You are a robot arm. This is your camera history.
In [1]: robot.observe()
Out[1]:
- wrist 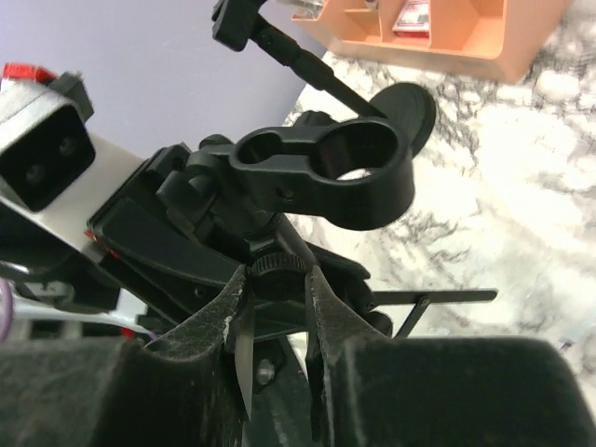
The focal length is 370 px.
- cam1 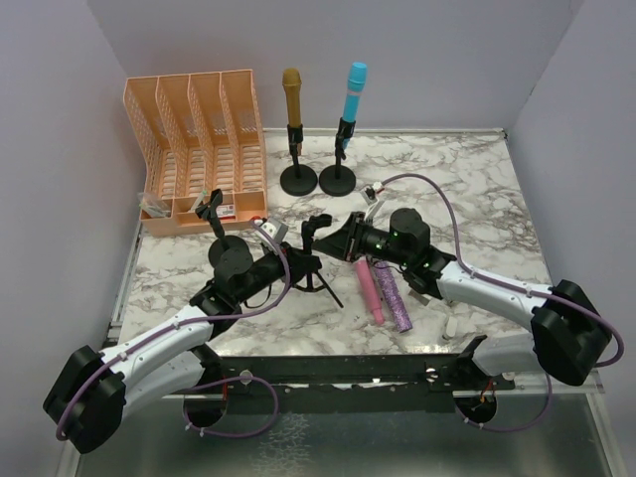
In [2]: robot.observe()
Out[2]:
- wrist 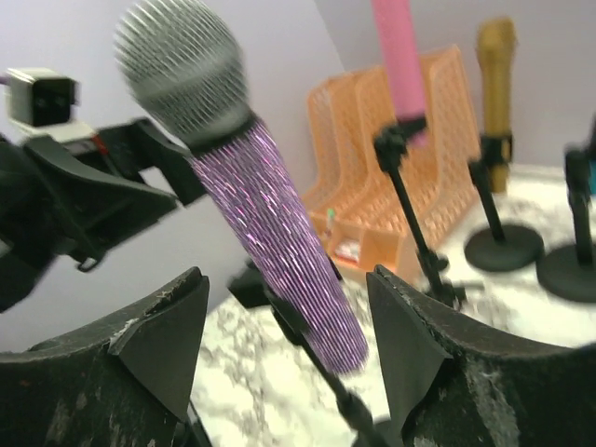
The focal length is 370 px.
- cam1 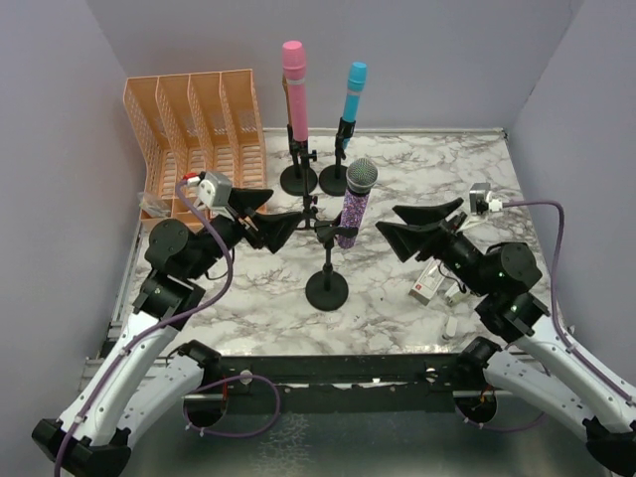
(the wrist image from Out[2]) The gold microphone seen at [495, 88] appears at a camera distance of 47.6 cm.
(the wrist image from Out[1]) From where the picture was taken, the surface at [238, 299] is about 10.5 cm away.
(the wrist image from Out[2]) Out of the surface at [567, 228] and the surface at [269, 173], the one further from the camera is the surface at [567, 228].
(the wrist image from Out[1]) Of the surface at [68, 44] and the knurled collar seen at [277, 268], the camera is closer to the knurled collar seen at [277, 268].
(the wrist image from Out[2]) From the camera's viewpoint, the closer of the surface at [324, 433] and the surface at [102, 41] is the surface at [324, 433].
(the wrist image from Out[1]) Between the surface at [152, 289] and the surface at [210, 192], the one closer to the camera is the surface at [210, 192].
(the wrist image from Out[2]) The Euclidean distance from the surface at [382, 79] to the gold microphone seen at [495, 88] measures 28.3 cm.
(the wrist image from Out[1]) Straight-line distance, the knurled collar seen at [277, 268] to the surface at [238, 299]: 3.0 cm.
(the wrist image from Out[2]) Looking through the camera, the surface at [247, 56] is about 78.4 cm away.
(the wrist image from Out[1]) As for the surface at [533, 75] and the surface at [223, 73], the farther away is the surface at [223, 73].
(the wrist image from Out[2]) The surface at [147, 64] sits 12.9 cm from the camera.
